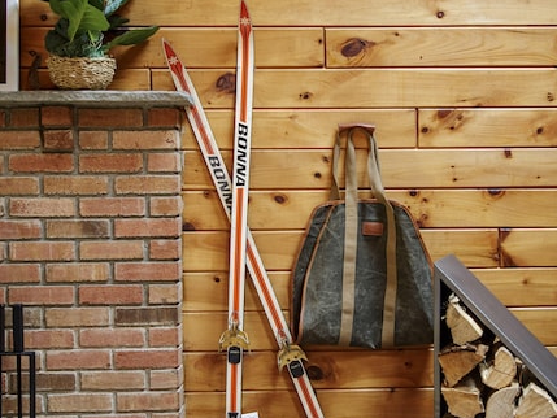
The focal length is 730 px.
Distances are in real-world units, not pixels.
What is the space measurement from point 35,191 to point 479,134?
1318mm

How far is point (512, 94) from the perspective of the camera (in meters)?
2.18

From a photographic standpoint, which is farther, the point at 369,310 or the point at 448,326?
the point at 369,310

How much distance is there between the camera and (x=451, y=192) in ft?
7.19

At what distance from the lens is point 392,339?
215 cm

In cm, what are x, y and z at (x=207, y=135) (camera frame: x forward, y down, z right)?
(218, -22, -21)

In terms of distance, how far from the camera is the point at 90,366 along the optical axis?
6.96ft

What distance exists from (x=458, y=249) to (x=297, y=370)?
2.00ft

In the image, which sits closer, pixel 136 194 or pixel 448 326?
pixel 448 326

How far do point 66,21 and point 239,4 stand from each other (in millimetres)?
497

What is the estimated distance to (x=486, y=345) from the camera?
1764 millimetres

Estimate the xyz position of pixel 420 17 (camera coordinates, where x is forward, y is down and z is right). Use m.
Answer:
(2.17, -0.58, 0.43)

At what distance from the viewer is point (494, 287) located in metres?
2.19

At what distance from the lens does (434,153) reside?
219 centimetres

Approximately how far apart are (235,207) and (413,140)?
0.57m

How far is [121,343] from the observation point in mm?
2116

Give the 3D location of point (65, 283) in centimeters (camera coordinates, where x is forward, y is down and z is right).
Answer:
(212, 21, -61)

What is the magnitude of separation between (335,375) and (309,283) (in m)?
0.31

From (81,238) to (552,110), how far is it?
4.78 ft

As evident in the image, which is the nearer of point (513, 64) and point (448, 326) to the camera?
point (448, 326)

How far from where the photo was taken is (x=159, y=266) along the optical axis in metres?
2.11
